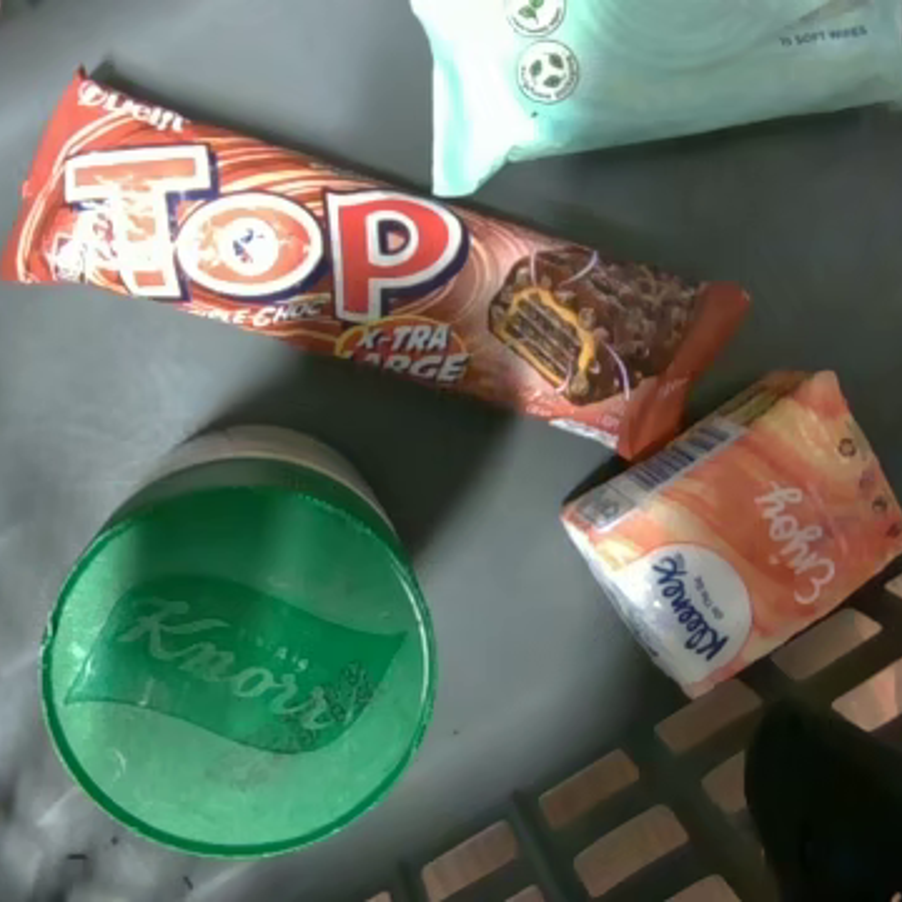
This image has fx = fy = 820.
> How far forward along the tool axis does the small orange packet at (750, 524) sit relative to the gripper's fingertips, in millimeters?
~99 mm
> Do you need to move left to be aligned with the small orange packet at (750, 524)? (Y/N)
N
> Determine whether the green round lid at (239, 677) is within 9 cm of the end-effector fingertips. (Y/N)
Y
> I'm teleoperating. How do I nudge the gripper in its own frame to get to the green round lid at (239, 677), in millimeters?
19 mm left, then 21 mm down, then 34 mm forward
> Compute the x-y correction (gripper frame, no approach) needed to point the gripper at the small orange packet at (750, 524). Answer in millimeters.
96 mm right, then 30 mm down
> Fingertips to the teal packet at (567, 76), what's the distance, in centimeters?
~16.0 cm
